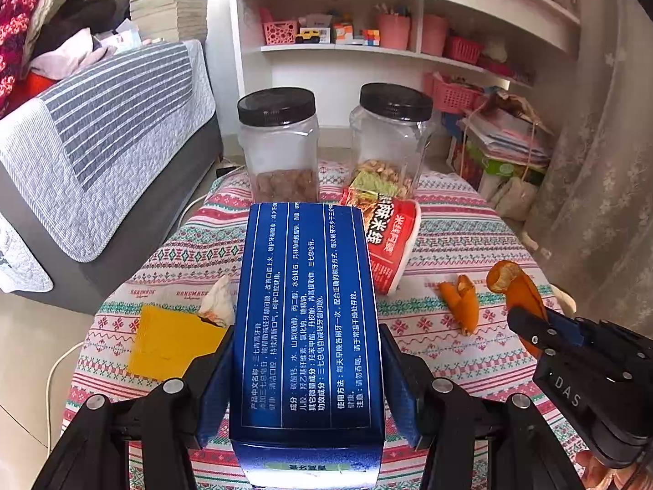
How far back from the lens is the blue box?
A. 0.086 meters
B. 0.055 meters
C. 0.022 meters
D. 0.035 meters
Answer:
A
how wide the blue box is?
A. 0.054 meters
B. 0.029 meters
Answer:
A
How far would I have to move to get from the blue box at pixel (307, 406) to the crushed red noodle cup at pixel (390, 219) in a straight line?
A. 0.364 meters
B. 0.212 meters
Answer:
B
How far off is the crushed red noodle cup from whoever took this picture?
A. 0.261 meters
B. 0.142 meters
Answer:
A
